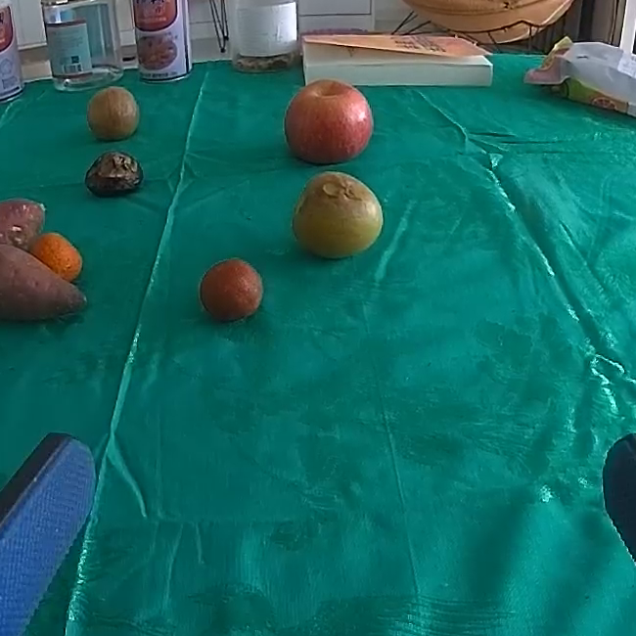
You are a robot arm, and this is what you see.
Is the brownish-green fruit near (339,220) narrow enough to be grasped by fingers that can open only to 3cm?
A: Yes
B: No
B: No
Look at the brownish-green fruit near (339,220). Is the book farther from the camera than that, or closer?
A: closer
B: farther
B: farther
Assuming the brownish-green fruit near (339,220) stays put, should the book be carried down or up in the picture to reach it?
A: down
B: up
A: down
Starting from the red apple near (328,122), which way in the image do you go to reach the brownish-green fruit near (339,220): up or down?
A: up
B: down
B: down
